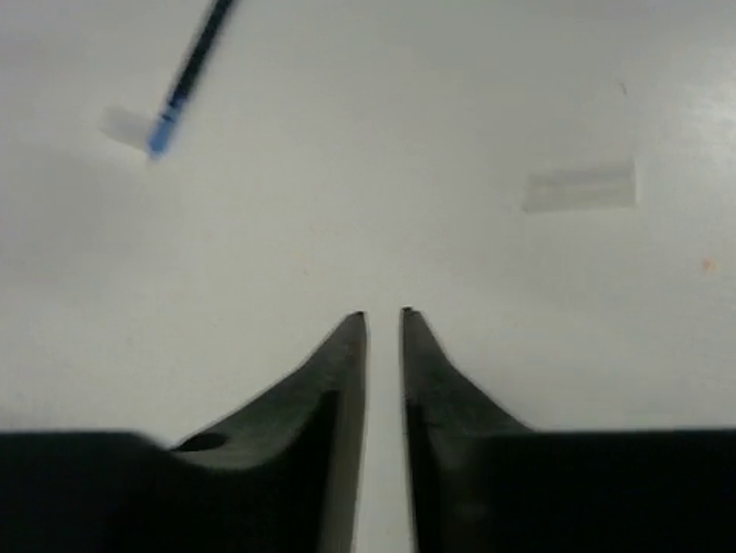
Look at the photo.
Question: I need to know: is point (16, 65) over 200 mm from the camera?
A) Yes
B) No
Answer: A

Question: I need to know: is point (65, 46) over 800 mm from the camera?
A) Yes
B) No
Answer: B

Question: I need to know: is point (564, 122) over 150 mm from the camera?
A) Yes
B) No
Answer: A

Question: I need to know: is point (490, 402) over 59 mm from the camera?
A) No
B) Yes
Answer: B

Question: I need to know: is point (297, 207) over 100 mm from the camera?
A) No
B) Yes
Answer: B

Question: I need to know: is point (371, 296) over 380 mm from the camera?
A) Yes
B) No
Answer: B

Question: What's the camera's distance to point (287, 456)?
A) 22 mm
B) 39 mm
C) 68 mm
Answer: C

